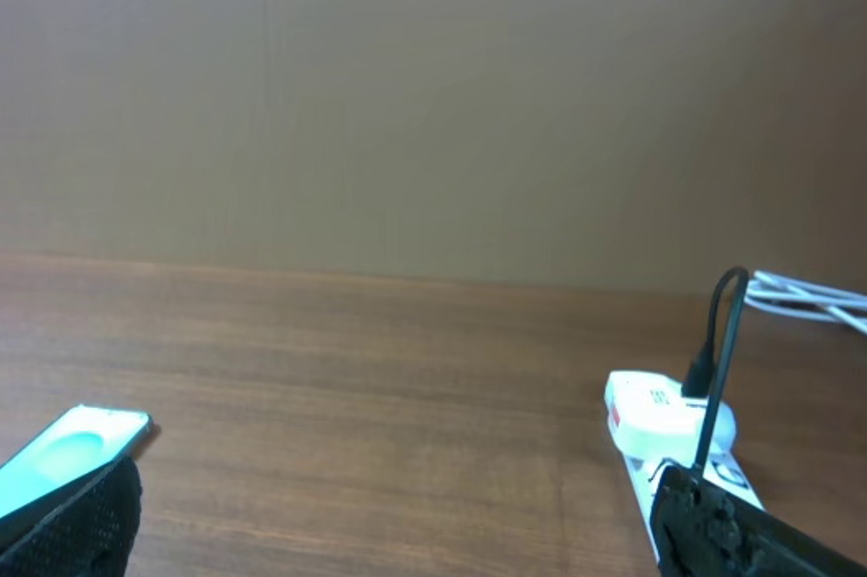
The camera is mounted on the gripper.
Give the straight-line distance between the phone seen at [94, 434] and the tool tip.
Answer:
Around 34.9 centimeters, I'd say.
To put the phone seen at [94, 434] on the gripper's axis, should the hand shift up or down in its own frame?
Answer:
The gripper should go down.
